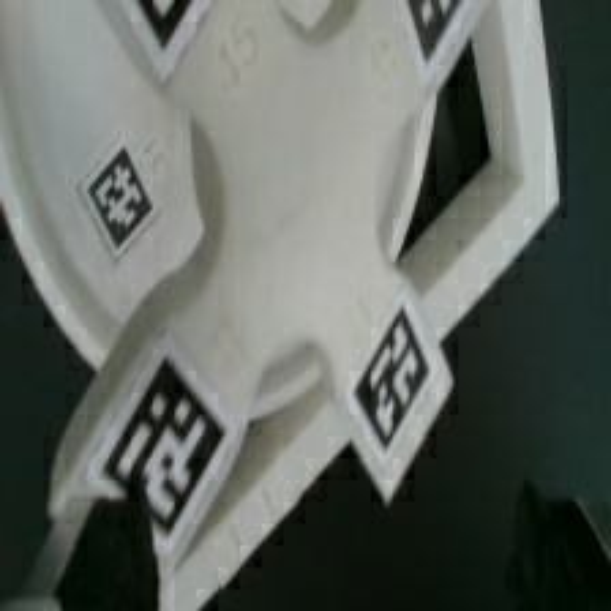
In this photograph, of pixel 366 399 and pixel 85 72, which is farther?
pixel 85 72

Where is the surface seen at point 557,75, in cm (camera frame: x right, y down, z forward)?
(14.5, -7.4, 25.2)

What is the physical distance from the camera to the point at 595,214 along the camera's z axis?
285 mm

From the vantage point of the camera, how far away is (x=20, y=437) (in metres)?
0.217

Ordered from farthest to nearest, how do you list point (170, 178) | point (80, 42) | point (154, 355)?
1. point (170, 178)
2. point (80, 42)
3. point (154, 355)

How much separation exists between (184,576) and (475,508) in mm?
209

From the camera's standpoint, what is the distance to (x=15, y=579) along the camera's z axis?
9.20 inches

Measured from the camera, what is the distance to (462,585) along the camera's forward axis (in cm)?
33.5

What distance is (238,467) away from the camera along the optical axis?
23.4 cm

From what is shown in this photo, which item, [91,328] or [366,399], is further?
[91,328]

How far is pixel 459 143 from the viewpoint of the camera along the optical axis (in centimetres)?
24.3

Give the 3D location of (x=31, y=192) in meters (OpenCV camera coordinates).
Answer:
(-0.114, -0.025, 0.177)

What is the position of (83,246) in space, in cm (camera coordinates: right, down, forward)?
(-10.2, -1.4, 19.4)

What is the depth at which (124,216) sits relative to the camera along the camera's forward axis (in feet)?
0.651

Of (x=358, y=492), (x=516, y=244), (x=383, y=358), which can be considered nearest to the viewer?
(x=383, y=358)

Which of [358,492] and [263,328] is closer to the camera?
[263,328]

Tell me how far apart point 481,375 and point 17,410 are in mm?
270

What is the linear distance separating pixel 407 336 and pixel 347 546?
191 millimetres

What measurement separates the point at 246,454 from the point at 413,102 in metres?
0.162

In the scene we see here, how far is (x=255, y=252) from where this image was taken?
9.8 centimetres

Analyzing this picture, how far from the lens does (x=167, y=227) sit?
206 mm

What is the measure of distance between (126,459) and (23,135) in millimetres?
120

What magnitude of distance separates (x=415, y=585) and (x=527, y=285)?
14.5 cm
